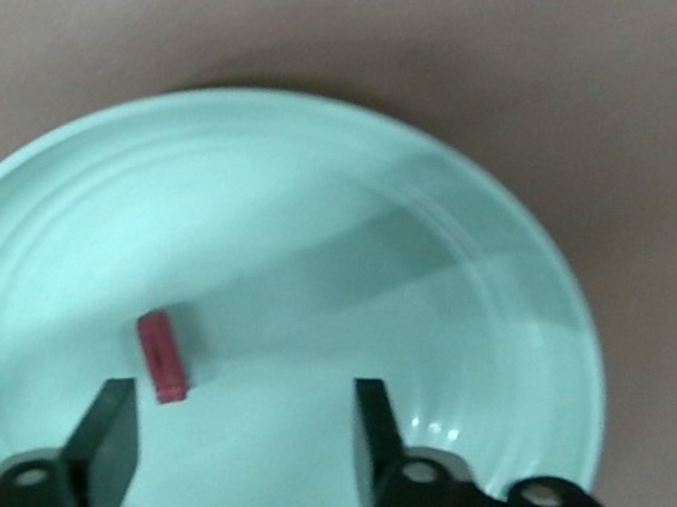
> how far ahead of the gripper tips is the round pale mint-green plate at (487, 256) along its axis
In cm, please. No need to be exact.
2 cm
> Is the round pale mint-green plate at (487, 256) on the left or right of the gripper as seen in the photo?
right
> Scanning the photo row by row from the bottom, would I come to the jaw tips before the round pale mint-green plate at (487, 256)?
yes
